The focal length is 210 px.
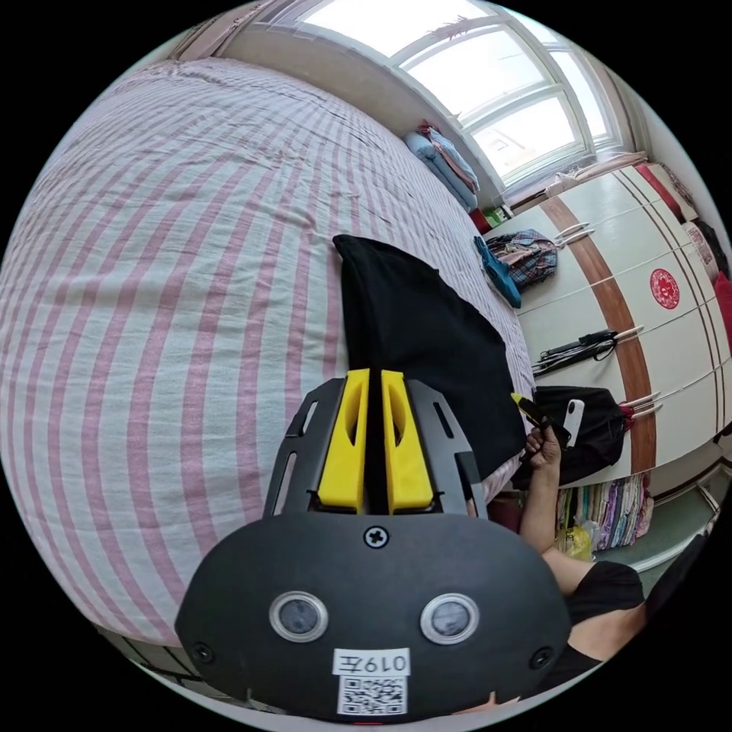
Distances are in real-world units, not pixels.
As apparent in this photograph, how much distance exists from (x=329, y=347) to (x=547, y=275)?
2.424 metres

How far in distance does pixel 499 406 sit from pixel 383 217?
56.3 cm

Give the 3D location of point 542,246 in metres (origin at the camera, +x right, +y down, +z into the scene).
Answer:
(1.753, -1.243, 1.516)

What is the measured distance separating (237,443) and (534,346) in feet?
7.813

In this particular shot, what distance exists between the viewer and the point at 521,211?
1894mm

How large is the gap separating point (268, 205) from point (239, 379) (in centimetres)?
25.4

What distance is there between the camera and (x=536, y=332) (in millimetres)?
1732

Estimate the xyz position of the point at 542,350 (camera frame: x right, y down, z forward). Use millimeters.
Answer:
(1688, -192, 1676)

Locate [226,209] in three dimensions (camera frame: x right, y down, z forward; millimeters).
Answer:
(-180, -204, 189)

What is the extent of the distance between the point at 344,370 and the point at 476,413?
12.61 inches

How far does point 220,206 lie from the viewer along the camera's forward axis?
0.184m

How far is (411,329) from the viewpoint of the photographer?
1.078ft

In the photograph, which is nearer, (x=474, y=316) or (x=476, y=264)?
(x=474, y=316)

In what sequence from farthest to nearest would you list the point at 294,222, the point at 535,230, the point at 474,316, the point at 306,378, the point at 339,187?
1. the point at 535,230
2. the point at 474,316
3. the point at 339,187
4. the point at 294,222
5. the point at 306,378

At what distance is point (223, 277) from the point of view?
0.178 metres

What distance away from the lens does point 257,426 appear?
0.168 meters

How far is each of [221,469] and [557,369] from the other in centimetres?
235.5

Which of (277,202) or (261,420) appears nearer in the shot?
(261,420)

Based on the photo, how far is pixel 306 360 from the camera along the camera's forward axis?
22.5cm

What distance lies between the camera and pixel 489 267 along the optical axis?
92.5 cm

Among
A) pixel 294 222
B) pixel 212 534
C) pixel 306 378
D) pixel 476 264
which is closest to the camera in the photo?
pixel 212 534

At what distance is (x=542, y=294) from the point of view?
1677 mm

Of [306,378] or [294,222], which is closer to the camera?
[306,378]
